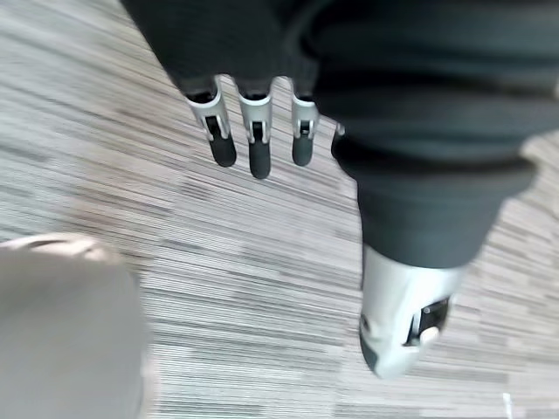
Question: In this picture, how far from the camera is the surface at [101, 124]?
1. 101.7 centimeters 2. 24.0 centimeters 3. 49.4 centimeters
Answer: 3.

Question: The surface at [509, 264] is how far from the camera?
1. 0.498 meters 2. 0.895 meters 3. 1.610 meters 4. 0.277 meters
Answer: 2.

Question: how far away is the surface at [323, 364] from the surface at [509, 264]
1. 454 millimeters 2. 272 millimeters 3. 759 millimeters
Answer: 3.

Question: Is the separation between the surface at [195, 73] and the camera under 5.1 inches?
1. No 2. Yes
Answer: 2.

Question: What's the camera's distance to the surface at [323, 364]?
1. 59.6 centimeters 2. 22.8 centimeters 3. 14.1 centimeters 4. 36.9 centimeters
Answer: 1.

